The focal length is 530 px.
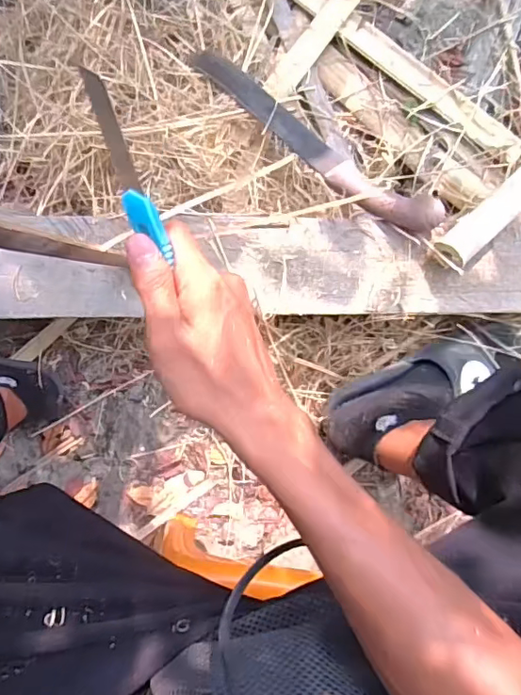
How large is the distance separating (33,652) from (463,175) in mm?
681

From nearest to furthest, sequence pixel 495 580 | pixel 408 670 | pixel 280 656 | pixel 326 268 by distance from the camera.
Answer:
pixel 408 670, pixel 280 656, pixel 495 580, pixel 326 268

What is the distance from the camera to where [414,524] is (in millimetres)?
740

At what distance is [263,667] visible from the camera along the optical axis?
0.317 metres

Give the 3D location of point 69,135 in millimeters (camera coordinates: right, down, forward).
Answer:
(-231, -257, 616)

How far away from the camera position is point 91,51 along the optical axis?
0.627 metres

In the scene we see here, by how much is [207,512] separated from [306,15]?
0.692m

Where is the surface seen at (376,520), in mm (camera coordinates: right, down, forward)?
(59, 88, 283)

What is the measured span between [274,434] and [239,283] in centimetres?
8.7

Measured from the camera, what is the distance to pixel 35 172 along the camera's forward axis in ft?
2.167

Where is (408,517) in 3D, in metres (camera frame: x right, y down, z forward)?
(0.196, 0.226, 0.741)

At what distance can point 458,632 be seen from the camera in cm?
26.7

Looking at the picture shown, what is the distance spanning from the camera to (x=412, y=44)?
28.87 inches

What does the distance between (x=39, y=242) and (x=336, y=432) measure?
1.431 ft

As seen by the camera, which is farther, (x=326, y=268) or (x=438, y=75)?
(x=438, y=75)

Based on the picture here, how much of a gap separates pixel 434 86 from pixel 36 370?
0.645 m

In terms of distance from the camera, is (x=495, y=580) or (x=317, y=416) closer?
(x=495, y=580)

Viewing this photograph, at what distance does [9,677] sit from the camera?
0.313 m

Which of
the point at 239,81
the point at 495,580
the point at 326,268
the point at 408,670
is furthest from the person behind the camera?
the point at 239,81

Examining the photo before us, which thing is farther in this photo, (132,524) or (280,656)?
(132,524)

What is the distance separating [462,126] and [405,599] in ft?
2.077

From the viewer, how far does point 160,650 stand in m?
0.361

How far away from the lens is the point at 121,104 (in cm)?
62.9
